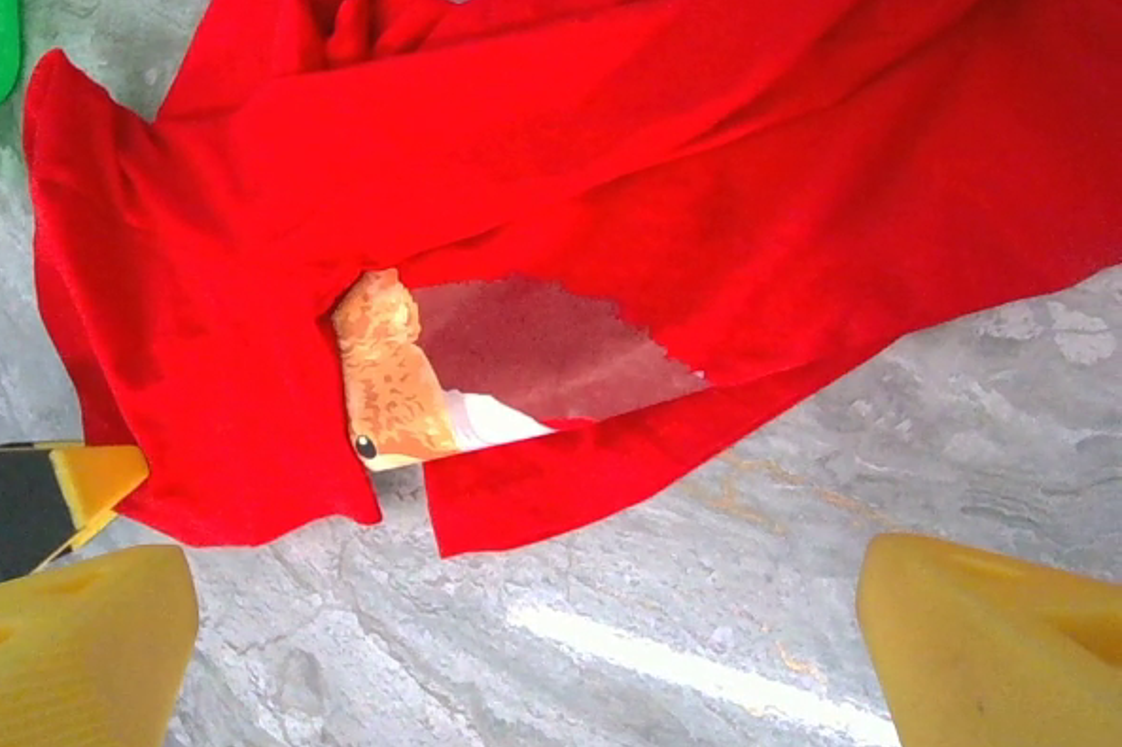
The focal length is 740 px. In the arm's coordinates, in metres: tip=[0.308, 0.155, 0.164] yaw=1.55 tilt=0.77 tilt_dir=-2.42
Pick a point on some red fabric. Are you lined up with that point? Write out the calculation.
Red fabric: at (812, 144)
Where the gripper would land if lowered vertically: (803, 450)
Gap right in the image ≈ 0.010 m
Gap up in the image ≈ 0.086 m
Image right, in the arm's axes = (cos(yaw), sin(yaw)) = (cos(1.55), sin(1.55)) = (0.021, 1.000)
Image up, in the arm's axes = (-sin(yaw), cos(yaw)) = (-1.000, 0.021)
Move = gap right × image right + gap up × image up = 0.010 × (0.021, 1.000) + 0.086 × (-1.000, 0.021) = (-0.086, 0.012) m
Goal = tip + move = (0.308, 0.155) + (-0.086, 0.012) = (0.222, 0.167) m
Length of the move = √((-0.086)² + 0.012²) = 0.087 m
Lined up (within 0.02 m)? 0.087 ≥ 0.02, so no
